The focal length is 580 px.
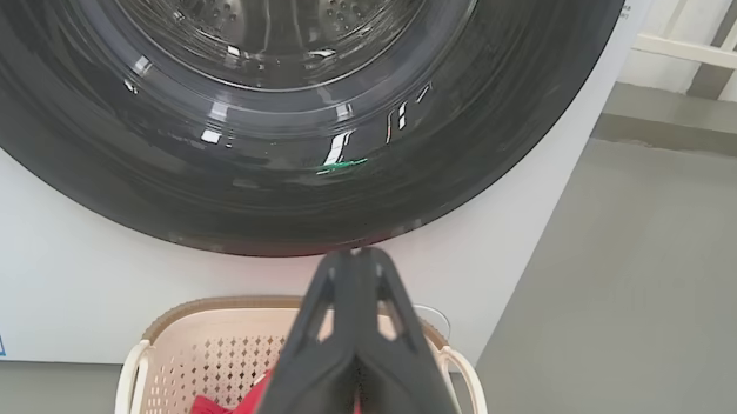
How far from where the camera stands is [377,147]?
445mm

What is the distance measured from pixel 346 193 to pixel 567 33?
0.200m

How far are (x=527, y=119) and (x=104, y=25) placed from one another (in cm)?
31.6

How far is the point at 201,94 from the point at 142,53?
0.054m

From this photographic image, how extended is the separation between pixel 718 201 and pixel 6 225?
1.327 meters

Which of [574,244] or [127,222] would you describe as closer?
[127,222]

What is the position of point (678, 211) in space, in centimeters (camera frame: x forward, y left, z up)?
(117.3, -63.4, -0.8)

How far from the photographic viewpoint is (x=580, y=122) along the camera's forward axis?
1.605 feet

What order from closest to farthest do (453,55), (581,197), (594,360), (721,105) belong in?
(453,55)
(594,360)
(581,197)
(721,105)

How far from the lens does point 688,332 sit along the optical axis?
86.0 centimetres

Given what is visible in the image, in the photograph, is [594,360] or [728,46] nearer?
[594,360]

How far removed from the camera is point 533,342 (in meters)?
0.774

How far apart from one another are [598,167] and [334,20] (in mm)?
994

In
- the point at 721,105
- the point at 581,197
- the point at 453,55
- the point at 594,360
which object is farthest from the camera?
the point at 721,105

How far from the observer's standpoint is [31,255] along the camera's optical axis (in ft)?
1.608

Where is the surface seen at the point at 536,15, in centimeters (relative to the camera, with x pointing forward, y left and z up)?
(38.6, -11.6, 13.2)

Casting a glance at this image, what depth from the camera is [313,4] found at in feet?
1.413

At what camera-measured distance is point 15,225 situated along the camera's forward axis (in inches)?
18.41

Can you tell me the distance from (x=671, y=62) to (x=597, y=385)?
44.69 inches

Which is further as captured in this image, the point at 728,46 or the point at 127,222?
the point at 728,46

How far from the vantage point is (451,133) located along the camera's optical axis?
1.419ft

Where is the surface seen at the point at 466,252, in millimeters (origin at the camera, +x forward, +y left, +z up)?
(558, -95, -43)

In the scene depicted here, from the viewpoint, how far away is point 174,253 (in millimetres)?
511
